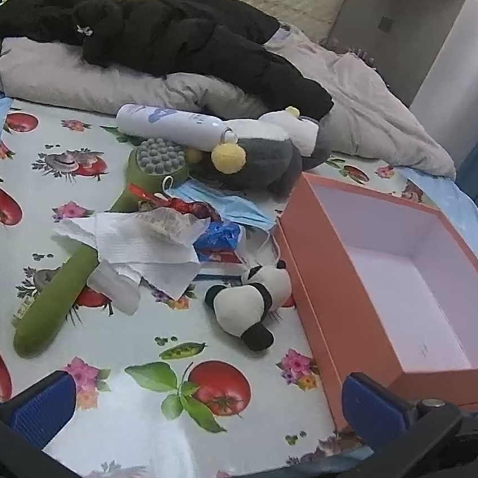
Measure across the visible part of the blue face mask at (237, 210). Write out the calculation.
Real span: about 17.1 cm
Edges: (173, 187), (274, 224)
Span in pixels = sqrt((274 - 173)^2 + (224 - 187)^2) = 108 px
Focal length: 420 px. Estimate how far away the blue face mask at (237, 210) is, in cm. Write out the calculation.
Distance from the camera = focal length * real span / span in pixels = 420 * 17.1 / 108 = 66.5 cm
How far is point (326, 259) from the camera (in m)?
0.50
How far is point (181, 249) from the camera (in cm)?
50.7
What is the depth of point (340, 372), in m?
0.45
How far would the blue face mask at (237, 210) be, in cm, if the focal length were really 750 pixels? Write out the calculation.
Distance from the camera = focal length * real span / span in pixels = 750 * 17.1 / 108 = 118.8 cm
